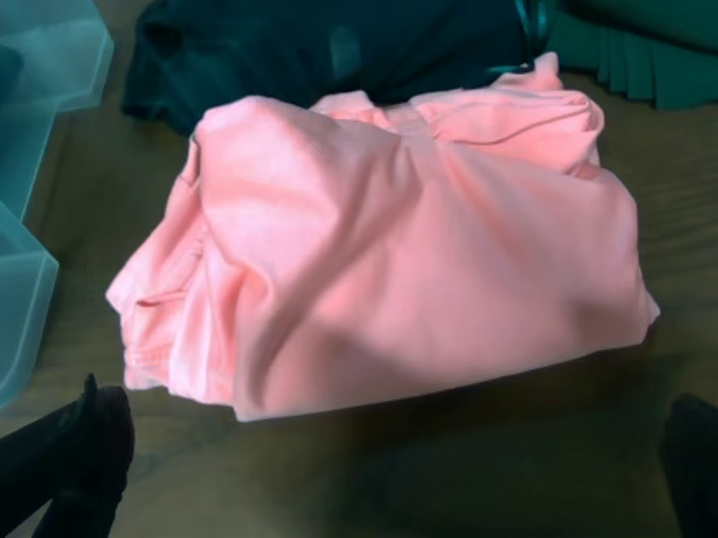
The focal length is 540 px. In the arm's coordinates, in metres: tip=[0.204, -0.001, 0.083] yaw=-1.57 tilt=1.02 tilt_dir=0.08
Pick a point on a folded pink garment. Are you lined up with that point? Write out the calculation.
Folded pink garment: at (401, 241)
Going straight down, the gripper lands at: (434, 507)
Gap right in the picture ≈ -0.002 m
Gap up in the picture ≈ 0.055 m
Picture right, in the arm's axes = (cos(yaw), sin(yaw)) = (cos(-1.57), sin(-1.57)) = (0.001, -1.000)
Picture up, in the arm's axes = (-sin(yaw), cos(yaw)) = (1.000, 0.001)
Move = gap right × picture right + gap up × picture up = -0.002 × (0.001, -1.000) + 0.055 × (1.000, 0.001) = (0.055, 0.002) m
New position = tip + move = (0.204, -0.001) + (0.055, 0.002) = (0.259, 0.001) m
Distance to move = √(0.055² + 0.002²) = 0.055 m
Lined up (within 0.02 m)? 0.055 ≥ 0.02, so no
